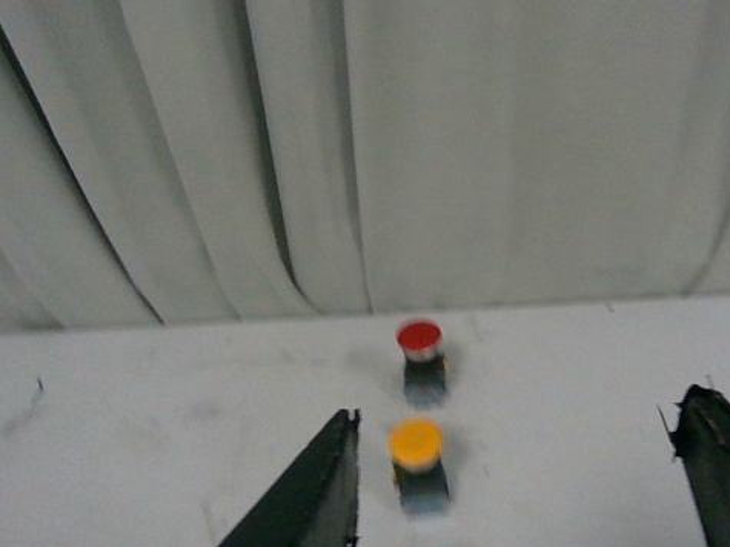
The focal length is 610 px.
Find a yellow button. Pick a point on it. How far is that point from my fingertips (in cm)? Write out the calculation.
Where the fingertips would meet: at (492, 415), depth ≈ 10.0 cm
Yellow button: at (417, 438), depth ≈ 42.6 cm
Forward = object depth - fingertip depth = 42.6 - 10.0 = 32.6 cm
Right of the fingertips ≈ -2.7 cm
Down from the fingertips ≈ 9.0 cm
Total distance = √(forward² + right² + down²) = √(32.6² + (-2.7)² + 9.0²) = 33.9 cm
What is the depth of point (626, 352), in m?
0.583
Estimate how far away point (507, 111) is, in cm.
47.9
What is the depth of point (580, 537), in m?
0.440
